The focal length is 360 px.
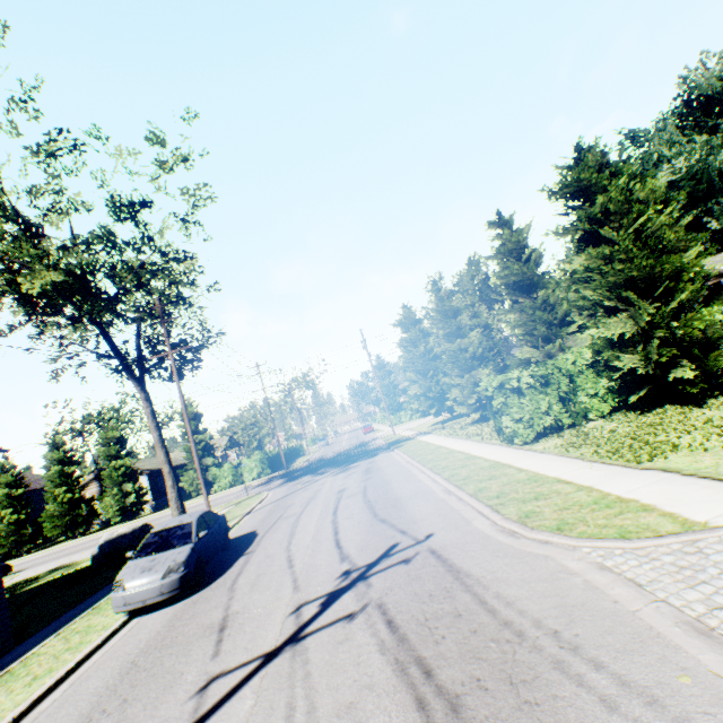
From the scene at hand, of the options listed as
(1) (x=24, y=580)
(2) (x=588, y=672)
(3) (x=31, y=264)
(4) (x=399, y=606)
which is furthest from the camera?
(1) (x=24, y=580)

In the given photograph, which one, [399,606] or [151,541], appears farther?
[151,541]

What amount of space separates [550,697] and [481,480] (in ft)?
24.7

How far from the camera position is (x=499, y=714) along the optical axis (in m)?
3.25

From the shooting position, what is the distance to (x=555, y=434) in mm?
13633

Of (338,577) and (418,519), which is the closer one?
(338,577)

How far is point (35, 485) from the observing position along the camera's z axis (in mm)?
51312

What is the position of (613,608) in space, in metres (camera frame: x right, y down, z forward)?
(2.85, 2.78, 4.07)

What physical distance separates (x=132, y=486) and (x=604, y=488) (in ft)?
148

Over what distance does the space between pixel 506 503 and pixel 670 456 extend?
12.3 feet

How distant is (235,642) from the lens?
239 inches

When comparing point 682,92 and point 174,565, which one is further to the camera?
point 682,92

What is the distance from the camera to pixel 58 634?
9.12 metres

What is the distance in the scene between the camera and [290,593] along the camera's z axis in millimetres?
7281

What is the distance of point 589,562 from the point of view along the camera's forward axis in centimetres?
509

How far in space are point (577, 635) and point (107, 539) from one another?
22.9 metres

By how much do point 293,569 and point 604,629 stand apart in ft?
21.9

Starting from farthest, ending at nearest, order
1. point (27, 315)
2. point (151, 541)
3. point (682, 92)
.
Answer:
point (682, 92), point (27, 315), point (151, 541)

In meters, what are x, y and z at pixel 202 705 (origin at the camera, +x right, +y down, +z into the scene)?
(-2.07, 4.49, 4.71)

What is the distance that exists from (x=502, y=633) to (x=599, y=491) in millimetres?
4234

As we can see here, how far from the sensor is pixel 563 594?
4.58 meters

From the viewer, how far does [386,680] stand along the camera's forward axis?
4.09 meters

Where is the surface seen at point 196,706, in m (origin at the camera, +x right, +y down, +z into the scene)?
(-2.17, 4.52, 4.74)
